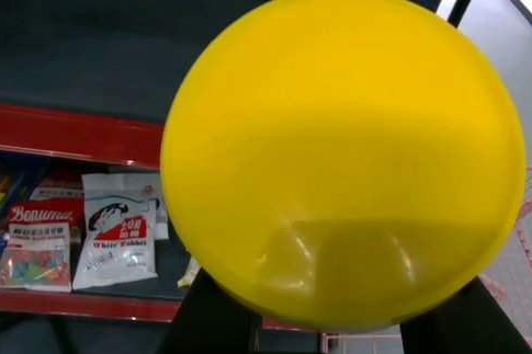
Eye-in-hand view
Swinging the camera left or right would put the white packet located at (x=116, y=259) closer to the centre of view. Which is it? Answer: Left.
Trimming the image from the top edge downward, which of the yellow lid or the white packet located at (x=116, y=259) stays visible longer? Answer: The white packet.
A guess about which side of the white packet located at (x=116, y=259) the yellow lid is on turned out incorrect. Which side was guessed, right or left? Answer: Left.
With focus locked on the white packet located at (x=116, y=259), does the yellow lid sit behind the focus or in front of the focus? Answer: In front of the focus.
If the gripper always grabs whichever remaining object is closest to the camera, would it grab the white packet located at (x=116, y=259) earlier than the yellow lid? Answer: No.
